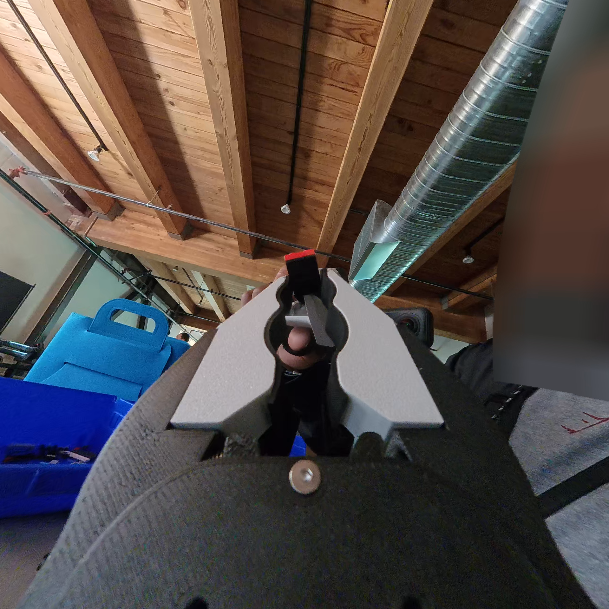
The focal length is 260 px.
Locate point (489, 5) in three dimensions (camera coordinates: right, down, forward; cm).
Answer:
(111.9, -180.6, 154.2)

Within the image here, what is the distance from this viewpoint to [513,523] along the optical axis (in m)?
0.047

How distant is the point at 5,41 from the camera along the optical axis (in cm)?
237.8

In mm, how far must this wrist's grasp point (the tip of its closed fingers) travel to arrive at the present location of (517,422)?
290

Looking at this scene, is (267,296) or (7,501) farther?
(7,501)

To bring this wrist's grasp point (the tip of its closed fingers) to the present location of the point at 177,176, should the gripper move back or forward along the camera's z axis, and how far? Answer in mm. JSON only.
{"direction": "forward", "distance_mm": 3289}

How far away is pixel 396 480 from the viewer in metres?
0.050

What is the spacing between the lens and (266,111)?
239.8cm

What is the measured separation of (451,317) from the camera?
4.469 m

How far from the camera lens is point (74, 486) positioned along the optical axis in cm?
28.9

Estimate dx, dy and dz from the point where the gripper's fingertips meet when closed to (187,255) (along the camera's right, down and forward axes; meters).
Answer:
(-1.969, -0.809, 4.152)

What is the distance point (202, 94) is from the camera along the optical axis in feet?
7.886

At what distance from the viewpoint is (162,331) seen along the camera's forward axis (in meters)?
0.659

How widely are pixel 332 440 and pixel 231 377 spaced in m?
0.335

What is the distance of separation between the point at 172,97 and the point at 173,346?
2.950 metres

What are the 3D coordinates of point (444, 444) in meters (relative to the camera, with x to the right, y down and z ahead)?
(0.032, 0.032, 0.059)

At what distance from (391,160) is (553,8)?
5.406 feet

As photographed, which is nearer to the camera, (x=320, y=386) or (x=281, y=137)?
(x=320, y=386)

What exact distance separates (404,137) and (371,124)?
0.504m

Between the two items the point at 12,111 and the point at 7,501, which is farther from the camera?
the point at 12,111

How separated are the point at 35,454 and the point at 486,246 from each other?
4.112 metres

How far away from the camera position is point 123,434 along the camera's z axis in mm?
62

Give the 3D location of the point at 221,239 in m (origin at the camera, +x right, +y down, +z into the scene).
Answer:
(-1.450, -1.140, 4.468)

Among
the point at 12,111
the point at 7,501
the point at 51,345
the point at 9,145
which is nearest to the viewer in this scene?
the point at 7,501

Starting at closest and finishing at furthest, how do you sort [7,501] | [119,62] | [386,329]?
[386,329], [7,501], [119,62]

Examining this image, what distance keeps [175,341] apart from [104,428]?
23.2 centimetres

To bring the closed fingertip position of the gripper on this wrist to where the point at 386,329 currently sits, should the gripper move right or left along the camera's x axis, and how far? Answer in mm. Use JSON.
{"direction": "right", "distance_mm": 30}
